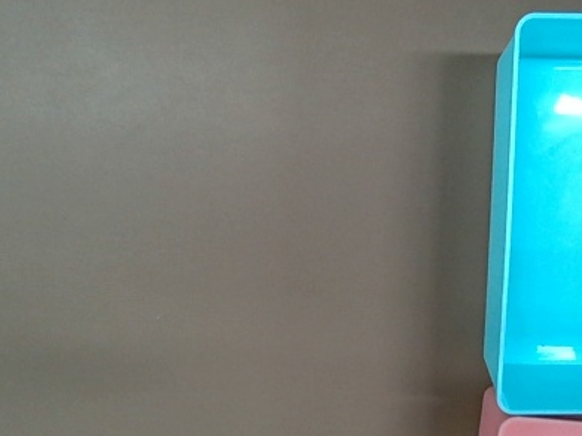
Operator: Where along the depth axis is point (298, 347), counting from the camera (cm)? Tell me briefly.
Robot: About 53.7 cm from the camera.
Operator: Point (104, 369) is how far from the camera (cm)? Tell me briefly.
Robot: It's roughly 55.9 cm from the lens.
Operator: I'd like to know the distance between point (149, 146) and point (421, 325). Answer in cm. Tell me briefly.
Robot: Around 29.5 cm.
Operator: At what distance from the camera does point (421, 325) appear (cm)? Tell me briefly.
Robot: It's 52.7 cm away.
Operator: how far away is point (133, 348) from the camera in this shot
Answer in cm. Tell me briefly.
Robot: Close to 55.4 cm.
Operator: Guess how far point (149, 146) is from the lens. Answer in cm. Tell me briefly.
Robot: Point (149, 146) sits about 53.3 cm away.
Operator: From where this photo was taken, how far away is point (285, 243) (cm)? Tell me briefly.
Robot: Around 52.8 cm.
